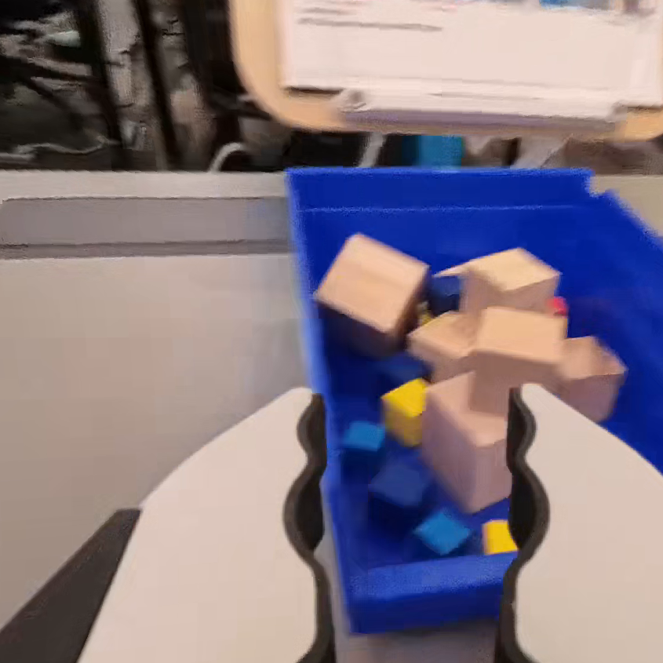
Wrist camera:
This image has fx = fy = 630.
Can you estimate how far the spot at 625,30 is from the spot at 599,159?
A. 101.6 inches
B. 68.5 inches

A.

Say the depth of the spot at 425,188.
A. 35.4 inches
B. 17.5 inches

B.

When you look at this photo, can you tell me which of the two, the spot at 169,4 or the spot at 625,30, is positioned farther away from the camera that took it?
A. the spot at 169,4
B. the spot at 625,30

A.

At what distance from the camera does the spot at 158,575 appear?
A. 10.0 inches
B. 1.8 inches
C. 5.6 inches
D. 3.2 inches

D.

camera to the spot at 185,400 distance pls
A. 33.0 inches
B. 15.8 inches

B.

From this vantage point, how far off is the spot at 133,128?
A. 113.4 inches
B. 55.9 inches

A.

